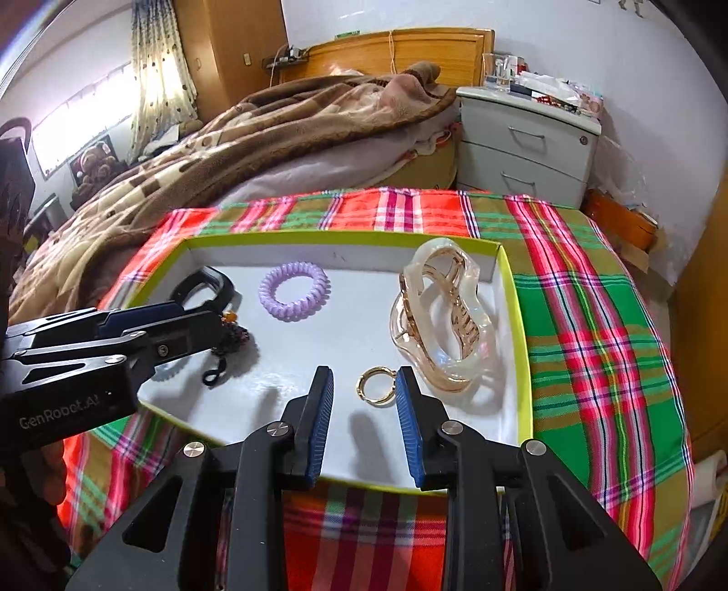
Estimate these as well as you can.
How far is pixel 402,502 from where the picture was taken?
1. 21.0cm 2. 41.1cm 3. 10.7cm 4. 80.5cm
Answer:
3
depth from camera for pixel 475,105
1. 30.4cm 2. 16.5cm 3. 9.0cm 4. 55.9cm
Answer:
4
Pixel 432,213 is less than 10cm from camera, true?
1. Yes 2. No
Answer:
2
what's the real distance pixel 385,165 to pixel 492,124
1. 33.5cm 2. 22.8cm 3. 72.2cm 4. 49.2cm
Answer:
1
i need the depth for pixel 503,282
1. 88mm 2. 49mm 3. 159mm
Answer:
3
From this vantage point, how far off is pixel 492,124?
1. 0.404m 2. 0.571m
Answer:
2
